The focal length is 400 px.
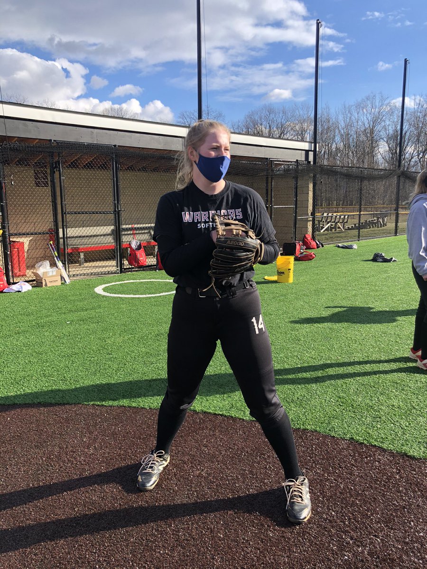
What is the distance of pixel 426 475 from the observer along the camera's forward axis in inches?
95.8

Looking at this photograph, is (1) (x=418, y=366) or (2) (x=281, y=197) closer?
(1) (x=418, y=366)

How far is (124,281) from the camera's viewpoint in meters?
9.11

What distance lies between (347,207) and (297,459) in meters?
21.5

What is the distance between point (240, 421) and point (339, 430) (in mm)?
727

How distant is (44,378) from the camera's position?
13.1 ft

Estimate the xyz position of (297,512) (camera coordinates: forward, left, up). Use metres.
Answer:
(2.09, -0.44, -1.18)

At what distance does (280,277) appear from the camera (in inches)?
337

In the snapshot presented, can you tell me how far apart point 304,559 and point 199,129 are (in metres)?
2.19

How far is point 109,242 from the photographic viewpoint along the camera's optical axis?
45.7ft

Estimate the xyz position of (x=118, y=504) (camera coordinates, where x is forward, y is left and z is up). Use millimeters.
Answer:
(2273, 533, -1241)

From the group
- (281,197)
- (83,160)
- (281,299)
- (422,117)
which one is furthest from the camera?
(422,117)

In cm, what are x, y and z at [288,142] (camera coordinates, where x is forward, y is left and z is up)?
(1603, -297, 562)

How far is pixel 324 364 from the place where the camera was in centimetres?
418

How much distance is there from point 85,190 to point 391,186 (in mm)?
15628

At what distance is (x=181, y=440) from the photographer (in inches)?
114

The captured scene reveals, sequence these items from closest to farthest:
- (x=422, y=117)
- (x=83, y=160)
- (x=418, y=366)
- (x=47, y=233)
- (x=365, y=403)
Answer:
(x=365, y=403), (x=418, y=366), (x=47, y=233), (x=83, y=160), (x=422, y=117)

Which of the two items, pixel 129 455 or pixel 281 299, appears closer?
pixel 129 455

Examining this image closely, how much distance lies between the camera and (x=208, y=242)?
77.1 inches

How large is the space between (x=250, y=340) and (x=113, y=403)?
1.86 m

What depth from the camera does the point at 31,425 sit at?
10.3 feet

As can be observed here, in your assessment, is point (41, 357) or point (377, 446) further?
point (41, 357)

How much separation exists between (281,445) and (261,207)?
130 centimetres
